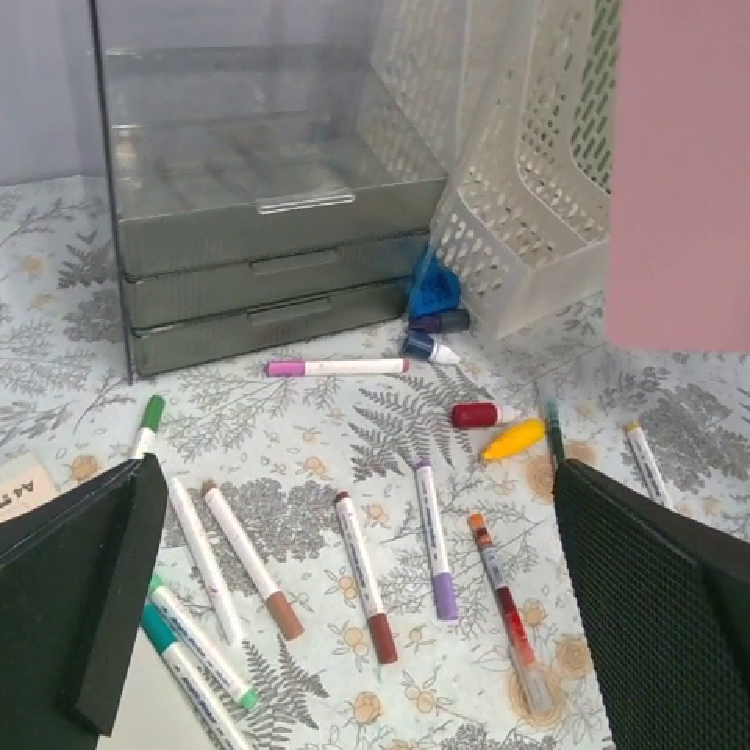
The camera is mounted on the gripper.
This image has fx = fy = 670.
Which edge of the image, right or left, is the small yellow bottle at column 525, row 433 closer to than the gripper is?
right
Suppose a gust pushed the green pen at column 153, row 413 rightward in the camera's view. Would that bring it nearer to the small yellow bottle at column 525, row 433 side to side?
yes
